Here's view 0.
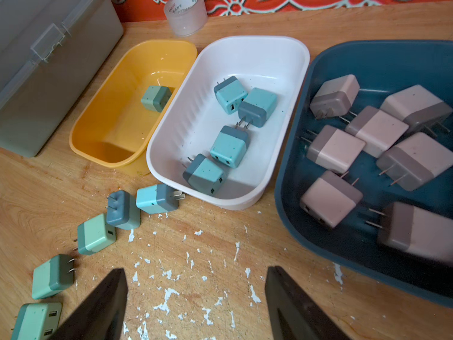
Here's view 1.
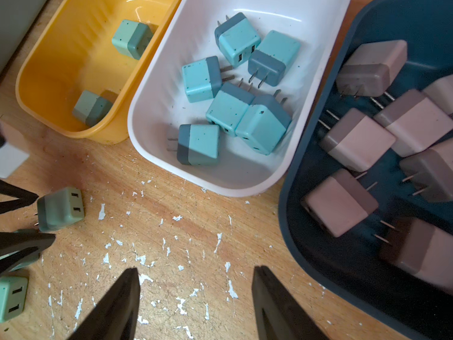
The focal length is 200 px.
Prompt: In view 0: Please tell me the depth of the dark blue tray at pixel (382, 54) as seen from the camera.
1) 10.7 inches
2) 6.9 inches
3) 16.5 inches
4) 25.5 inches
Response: 1)

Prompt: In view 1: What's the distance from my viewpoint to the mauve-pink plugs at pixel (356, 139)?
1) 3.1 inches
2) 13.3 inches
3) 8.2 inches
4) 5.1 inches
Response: 3)

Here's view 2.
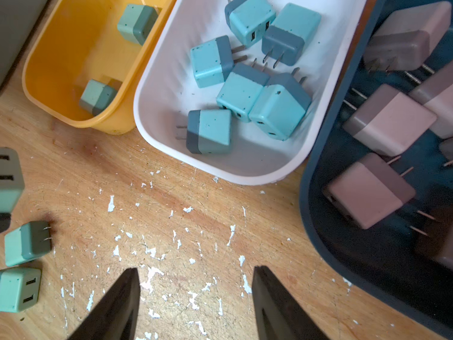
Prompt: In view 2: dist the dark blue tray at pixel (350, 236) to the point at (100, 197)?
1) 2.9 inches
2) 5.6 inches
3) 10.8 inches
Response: 3)

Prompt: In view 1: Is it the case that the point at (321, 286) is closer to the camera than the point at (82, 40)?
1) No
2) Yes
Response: 2)

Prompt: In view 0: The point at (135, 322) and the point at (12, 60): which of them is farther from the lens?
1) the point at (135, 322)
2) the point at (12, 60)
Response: 2)

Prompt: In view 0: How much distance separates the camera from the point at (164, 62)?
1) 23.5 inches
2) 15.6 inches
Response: 2)

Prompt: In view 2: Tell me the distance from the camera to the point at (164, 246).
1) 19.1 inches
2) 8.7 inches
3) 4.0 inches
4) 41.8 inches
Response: 2)

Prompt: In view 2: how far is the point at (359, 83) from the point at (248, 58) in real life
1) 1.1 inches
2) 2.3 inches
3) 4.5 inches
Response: 3)

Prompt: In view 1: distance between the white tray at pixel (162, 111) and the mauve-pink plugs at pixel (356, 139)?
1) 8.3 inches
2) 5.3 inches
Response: 1)

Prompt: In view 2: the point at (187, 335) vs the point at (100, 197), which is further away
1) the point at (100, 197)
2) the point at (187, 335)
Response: 1)

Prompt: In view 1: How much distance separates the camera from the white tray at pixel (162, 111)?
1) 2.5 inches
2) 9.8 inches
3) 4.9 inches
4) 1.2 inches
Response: 2)

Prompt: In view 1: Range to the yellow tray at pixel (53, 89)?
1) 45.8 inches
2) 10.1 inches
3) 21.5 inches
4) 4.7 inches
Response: 2)

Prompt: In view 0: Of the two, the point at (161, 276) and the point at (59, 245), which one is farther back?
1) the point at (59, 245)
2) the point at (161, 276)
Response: 1)

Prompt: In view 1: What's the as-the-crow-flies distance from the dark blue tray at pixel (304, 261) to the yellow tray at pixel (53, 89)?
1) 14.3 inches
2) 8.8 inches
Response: 1)

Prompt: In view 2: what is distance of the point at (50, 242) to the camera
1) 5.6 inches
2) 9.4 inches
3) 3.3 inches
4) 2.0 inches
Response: 2)

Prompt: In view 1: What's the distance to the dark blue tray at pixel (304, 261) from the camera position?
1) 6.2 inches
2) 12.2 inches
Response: 1)

